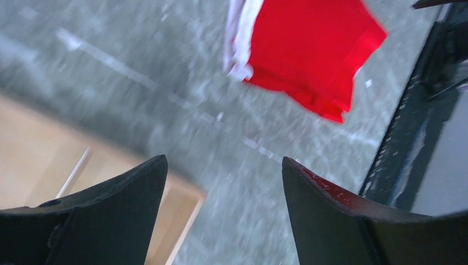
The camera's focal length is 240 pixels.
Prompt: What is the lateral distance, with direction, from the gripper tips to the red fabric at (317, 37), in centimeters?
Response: 11.7 cm to the right

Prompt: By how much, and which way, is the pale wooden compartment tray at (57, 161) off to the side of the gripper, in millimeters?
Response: 160 mm to the left

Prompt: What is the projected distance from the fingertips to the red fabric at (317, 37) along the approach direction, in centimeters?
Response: 22.2 cm

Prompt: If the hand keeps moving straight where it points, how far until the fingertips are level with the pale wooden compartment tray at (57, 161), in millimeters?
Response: 38 mm

